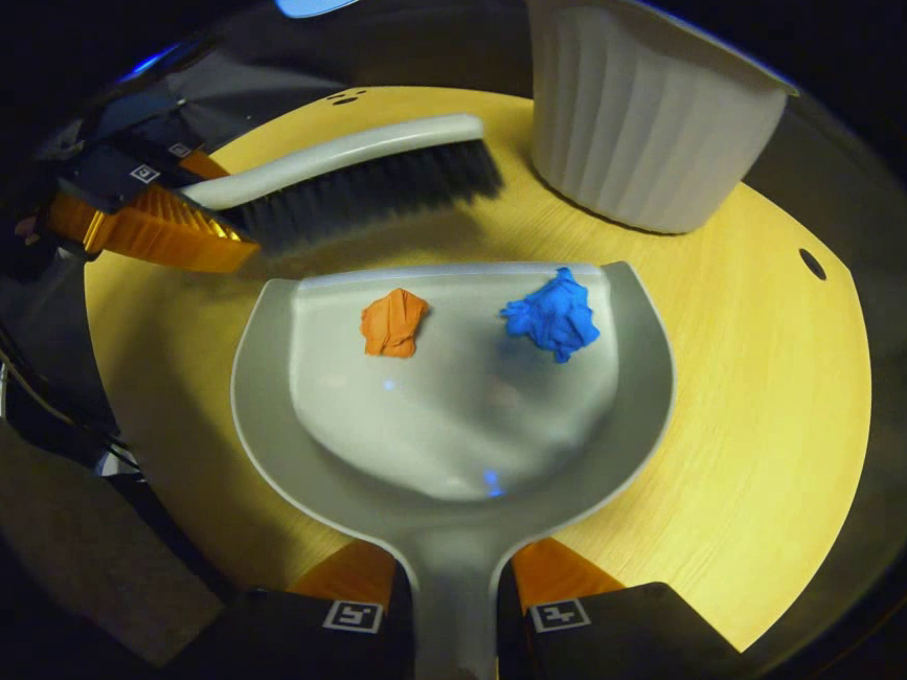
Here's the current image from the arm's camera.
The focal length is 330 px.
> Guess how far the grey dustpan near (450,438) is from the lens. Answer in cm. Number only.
15.9
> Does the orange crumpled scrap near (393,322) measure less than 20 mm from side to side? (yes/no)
no
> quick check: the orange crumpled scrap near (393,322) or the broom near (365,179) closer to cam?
broom
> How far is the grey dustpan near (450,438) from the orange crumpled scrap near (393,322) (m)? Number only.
0.073
